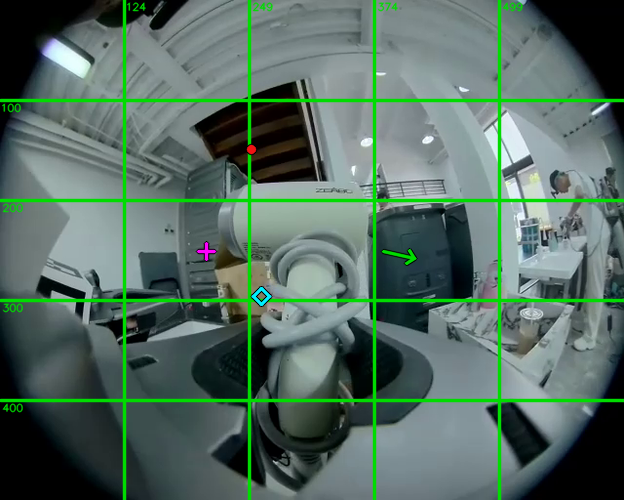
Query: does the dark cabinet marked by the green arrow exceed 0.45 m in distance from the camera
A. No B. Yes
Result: B.
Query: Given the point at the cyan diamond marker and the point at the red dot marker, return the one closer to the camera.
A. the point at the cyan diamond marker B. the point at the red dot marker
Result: A.
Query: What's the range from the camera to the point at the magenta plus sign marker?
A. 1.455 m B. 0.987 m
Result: B.
